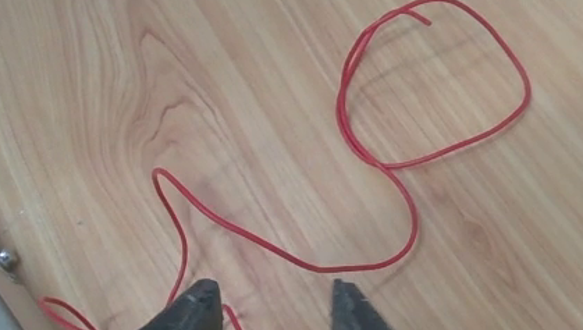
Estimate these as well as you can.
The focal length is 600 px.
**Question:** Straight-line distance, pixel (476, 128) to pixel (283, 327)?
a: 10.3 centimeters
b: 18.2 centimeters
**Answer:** a: 10.3 centimeters

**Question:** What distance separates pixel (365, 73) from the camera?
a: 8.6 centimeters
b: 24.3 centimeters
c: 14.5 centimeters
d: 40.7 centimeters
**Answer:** b: 24.3 centimeters

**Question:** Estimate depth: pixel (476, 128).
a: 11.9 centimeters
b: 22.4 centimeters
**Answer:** b: 22.4 centimeters

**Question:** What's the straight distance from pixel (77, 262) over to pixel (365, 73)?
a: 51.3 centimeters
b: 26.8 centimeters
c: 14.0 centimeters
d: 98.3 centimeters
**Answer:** c: 14.0 centimeters

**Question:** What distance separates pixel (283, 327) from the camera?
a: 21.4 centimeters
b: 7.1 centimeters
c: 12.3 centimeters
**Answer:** a: 21.4 centimeters

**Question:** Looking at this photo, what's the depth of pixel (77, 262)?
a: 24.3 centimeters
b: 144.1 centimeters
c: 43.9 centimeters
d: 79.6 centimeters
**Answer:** a: 24.3 centimeters

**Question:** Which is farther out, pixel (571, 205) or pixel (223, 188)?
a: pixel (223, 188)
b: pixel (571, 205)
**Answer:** a: pixel (223, 188)

